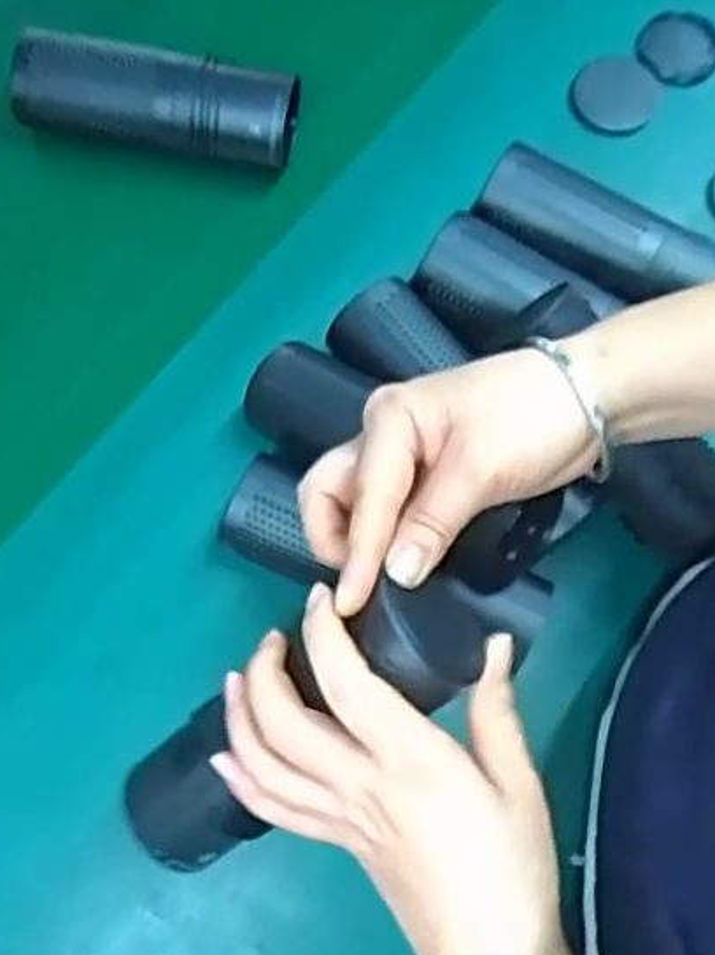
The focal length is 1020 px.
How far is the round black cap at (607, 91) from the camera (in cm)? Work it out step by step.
Edge pixels: (567, 95), (659, 95)
Physical size ≈ 5.5 cm
Apparent size = 659 - 567 = 92 px
Depth = focal length × physical size / apparent size = 1020 × 5.5 / 92 = 61.0 cm
